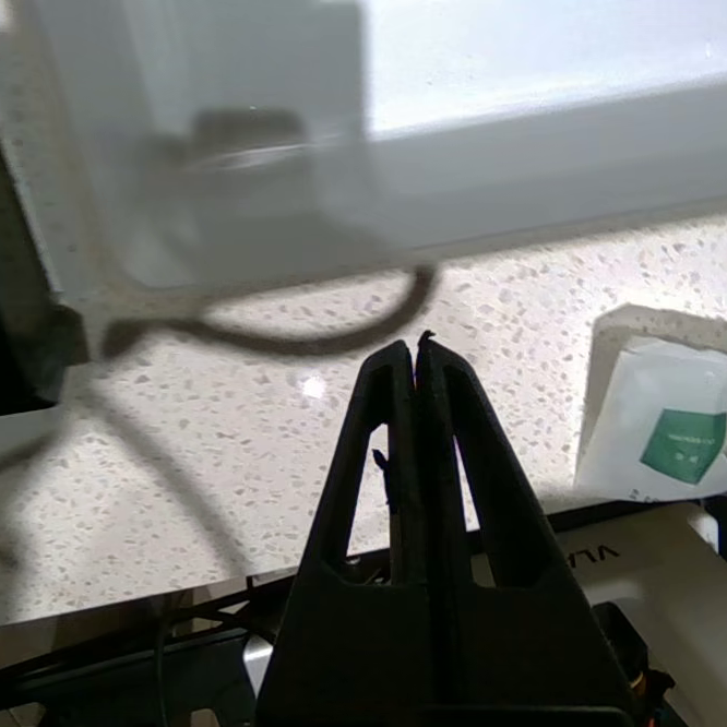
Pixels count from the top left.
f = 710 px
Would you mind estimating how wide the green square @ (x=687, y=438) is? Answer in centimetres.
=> 2.4 centimetres
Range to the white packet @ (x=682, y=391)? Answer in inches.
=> 10.1 inches
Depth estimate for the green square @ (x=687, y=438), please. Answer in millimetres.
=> 255 millimetres
